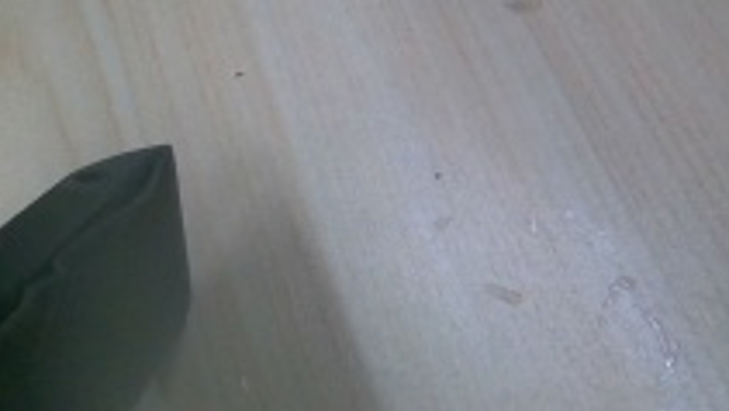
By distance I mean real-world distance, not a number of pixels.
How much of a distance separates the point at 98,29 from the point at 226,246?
4.5 centimetres

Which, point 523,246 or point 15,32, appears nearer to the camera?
point 523,246

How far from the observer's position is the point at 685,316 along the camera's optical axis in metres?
0.095

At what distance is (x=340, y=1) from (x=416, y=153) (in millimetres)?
30

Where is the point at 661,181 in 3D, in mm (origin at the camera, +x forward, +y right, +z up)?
(103, 42, 3)

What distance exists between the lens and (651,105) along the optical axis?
0.107 metres

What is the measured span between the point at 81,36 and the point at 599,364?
9.3 centimetres

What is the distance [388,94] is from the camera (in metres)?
0.113

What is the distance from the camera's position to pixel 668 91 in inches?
4.25

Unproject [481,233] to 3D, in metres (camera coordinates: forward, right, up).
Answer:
(0.103, 0.016, -0.004)

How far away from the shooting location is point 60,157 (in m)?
0.115

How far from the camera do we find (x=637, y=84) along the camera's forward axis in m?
0.109

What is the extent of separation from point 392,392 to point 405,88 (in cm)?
4.4

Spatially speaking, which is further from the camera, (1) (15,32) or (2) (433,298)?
(1) (15,32)

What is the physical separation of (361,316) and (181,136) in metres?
0.039

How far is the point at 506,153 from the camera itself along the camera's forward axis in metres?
0.107

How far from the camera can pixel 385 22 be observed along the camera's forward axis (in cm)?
11.8

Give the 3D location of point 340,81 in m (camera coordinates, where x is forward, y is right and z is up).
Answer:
(0.115, -0.003, 0.019)

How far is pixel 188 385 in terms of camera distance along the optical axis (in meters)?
0.100
